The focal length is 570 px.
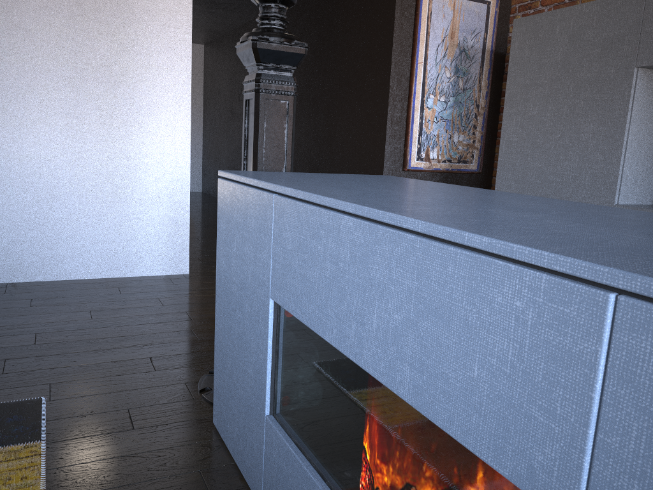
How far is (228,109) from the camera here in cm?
815

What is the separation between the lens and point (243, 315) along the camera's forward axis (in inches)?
60.1

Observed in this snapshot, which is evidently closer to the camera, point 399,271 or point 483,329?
point 483,329

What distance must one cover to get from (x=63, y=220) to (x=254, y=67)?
2.13 m

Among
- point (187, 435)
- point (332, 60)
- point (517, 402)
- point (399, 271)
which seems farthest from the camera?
point (332, 60)

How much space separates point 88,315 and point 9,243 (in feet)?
2.99

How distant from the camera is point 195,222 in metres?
6.26

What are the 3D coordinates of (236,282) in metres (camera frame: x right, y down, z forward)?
(-0.25, 0.09, 1.58)

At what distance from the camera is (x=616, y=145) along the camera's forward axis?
10.0 feet

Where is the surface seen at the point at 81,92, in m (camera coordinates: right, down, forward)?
(-1.48, -0.94, 3.41)

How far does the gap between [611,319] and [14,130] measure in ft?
11.6

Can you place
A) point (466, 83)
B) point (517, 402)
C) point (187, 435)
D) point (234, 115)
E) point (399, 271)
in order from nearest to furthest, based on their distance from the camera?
point (517, 402), point (399, 271), point (187, 435), point (466, 83), point (234, 115)

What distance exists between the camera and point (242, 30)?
294 inches

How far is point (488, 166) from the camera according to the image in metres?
4.88

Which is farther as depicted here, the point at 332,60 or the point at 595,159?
the point at 332,60

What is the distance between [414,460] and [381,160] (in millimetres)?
3763

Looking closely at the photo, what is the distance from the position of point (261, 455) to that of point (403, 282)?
82 centimetres

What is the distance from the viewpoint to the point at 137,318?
9.57 feet

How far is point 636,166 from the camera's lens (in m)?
3.09

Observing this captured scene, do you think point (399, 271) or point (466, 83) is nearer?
point (399, 271)

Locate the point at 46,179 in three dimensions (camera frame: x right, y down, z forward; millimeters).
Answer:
(-1689, -417, 3416)

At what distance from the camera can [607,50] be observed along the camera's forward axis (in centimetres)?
309

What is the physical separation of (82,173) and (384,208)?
3073 millimetres
